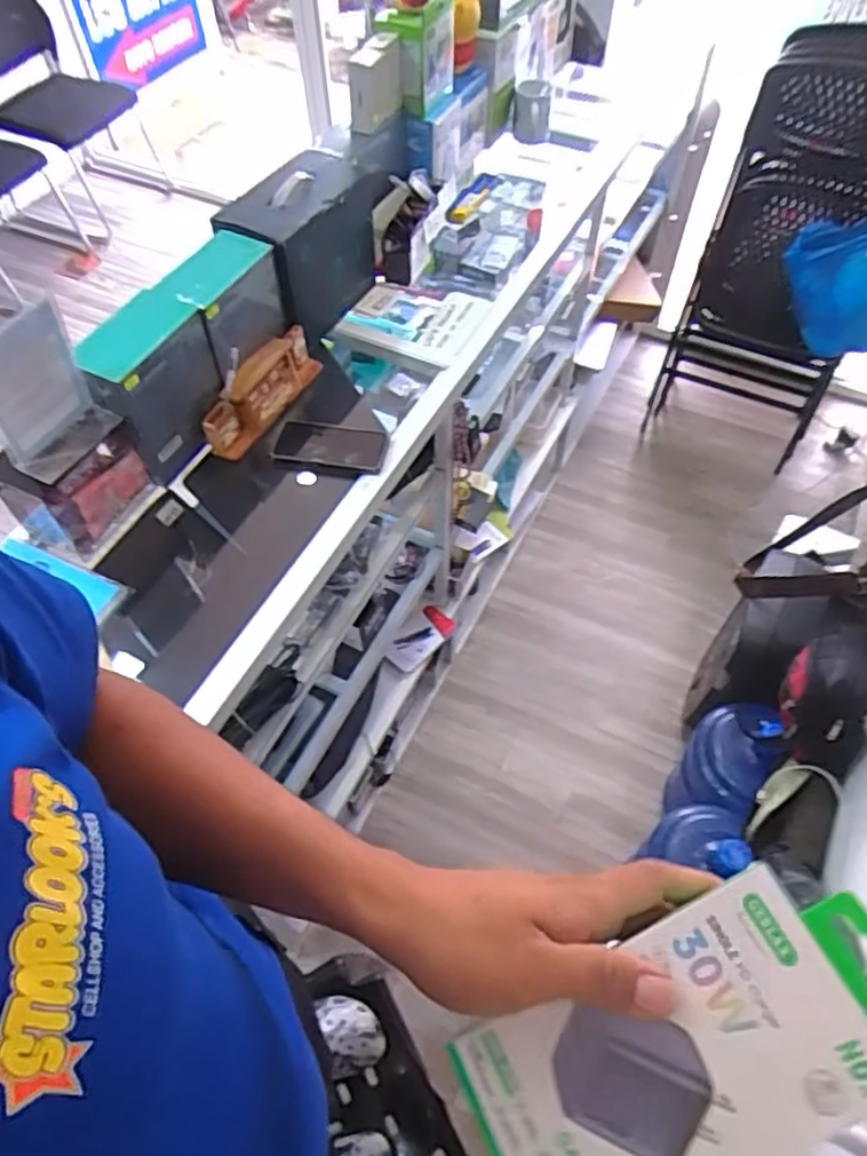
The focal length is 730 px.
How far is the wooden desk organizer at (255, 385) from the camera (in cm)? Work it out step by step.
Edges: (306, 341), (207, 443)
Real span ≈ 20.8 cm
Apparent span = √((306 − 207)² + (443 − 341)²) = 142 px
Depth = focal length × real span ÷ apparent span = 730 × 20.8 ÷ 142 = 106.9 cm
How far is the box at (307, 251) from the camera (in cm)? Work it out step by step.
Edges: (275, 271), (385, 180)
Real span ≈ 22.3 cm
Apparent span = √((385 − 275)² + (271 − 180)²) = 143 px
Depth = focal length × real span ÷ apparent span = 730 × 22.3 ÷ 143 = 113.8 cm
